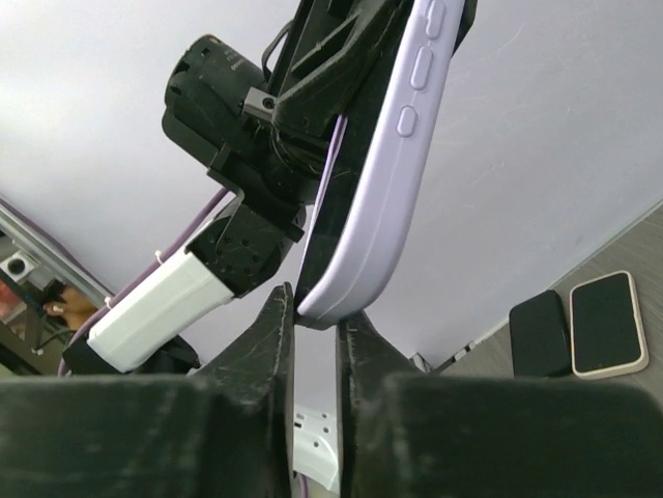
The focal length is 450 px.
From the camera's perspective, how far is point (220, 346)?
2.563 ft

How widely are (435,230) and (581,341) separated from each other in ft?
0.876

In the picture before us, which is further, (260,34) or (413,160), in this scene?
(260,34)

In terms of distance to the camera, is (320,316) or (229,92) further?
(229,92)

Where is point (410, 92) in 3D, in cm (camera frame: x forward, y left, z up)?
(11.4, -2.0, 4.0)

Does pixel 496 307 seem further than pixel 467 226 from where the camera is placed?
Yes

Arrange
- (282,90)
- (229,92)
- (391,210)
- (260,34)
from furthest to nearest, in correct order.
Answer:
(260,34)
(229,92)
(282,90)
(391,210)

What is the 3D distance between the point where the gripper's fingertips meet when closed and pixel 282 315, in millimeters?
35

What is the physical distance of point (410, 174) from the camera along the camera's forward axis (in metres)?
0.112

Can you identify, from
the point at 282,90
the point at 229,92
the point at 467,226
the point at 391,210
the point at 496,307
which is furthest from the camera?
the point at 496,307

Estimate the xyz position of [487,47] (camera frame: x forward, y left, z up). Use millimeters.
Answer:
(623, -217, 281)

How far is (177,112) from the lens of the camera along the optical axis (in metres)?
0.282

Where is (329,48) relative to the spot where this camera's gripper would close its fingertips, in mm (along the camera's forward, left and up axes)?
(20, -4, 93)

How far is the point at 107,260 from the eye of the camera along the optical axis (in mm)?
725

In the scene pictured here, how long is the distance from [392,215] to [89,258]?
73.7cm

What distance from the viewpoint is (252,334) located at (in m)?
0.102

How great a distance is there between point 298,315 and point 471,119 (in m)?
0.610

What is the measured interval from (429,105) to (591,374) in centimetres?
48.5

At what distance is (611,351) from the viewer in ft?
1.602

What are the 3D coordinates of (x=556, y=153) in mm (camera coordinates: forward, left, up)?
(674, -339, 144)

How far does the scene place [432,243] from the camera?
722 mm

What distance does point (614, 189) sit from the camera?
69.4cm

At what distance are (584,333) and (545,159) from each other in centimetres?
27.8

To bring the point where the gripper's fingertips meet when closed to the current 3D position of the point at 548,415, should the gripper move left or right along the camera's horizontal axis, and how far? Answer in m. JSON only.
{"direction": "right", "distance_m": 0.020}

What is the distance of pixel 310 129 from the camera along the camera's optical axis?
18.1 centimetres

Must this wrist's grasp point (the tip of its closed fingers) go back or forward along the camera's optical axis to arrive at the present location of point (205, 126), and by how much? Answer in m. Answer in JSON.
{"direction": "forward", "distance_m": 0.132}

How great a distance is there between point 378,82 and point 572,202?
66.8cm
